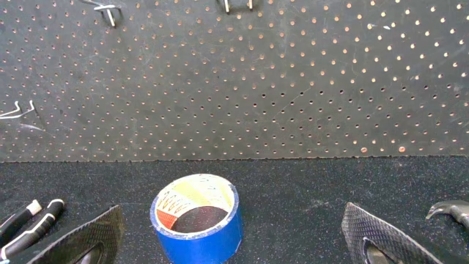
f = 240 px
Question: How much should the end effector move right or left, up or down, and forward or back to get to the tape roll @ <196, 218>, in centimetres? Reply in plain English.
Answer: 4.8 centimetres to the left, 15.3 centimetres down and 13.2 centimetres forward in the gripper frame.

